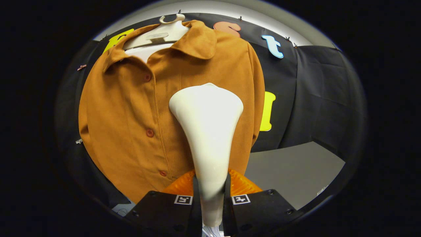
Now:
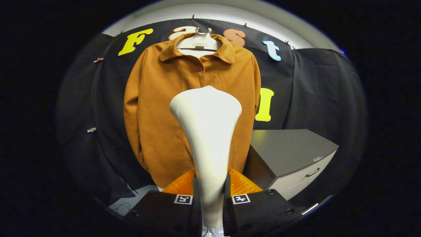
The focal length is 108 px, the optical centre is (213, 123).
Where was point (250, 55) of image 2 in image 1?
[246, 45]
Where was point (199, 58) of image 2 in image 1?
[147, 57]
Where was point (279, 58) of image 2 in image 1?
[281, 55]
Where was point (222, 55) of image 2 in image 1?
[188, 46]
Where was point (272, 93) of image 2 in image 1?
[273, 97]
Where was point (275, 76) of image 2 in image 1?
[277, 76]
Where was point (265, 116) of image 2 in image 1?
[265, 125]
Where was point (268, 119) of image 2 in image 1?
[268, 128]
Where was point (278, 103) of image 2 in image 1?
[280, 108]
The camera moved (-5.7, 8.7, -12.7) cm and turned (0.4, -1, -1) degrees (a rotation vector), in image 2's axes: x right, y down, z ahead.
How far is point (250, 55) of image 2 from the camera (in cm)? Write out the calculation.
Match in image 1: (246, 45)
Lens distortion: too large to triangulate
Estimated depth ≈ 28.2 cm
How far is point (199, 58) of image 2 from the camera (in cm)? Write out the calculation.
Match in image 1: (147, 57)
Lens distortion: too large to triangulate
Estimated depth ≈ 24.1 cm
